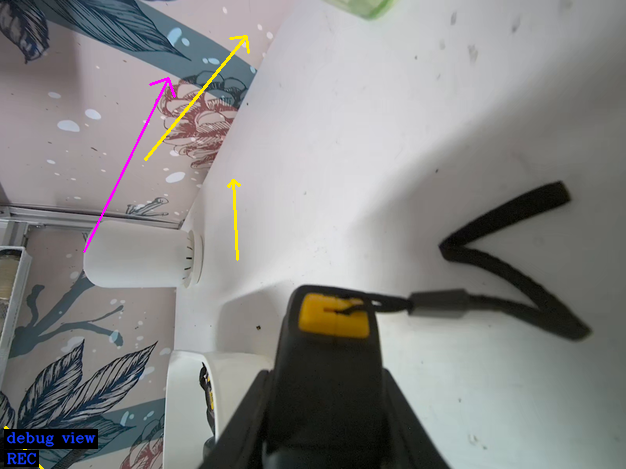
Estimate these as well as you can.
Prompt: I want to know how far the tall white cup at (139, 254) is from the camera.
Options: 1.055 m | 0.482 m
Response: 0.482 m

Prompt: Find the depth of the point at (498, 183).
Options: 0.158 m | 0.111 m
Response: 0.111 m

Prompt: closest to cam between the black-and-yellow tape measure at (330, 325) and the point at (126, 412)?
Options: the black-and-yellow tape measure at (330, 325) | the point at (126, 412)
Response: the black-and-yellow tape measure at (330, 325)

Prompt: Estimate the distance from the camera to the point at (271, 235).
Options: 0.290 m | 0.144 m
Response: 0.290 m

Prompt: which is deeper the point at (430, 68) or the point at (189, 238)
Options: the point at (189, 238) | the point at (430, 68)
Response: the point at (189, 238)

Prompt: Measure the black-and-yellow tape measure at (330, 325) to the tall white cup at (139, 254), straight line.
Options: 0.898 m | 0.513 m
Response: 0.513 m

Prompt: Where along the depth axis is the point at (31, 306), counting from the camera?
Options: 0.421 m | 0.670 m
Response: 0.670 m

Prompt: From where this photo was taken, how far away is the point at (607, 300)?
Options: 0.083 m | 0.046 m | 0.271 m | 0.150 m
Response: 0.083 m

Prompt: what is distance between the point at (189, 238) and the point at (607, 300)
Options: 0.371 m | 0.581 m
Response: 0.581 m

